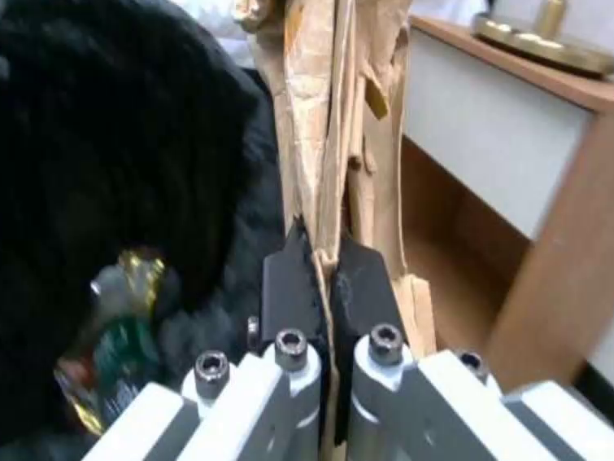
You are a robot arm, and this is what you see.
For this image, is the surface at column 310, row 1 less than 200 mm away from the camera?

yes

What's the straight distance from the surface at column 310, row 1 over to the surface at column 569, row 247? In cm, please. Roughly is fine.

64

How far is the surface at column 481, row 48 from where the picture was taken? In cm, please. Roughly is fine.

66

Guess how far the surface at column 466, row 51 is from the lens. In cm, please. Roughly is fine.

69

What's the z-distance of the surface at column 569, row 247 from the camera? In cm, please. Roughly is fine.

63

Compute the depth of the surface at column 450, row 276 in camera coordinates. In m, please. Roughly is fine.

0.90

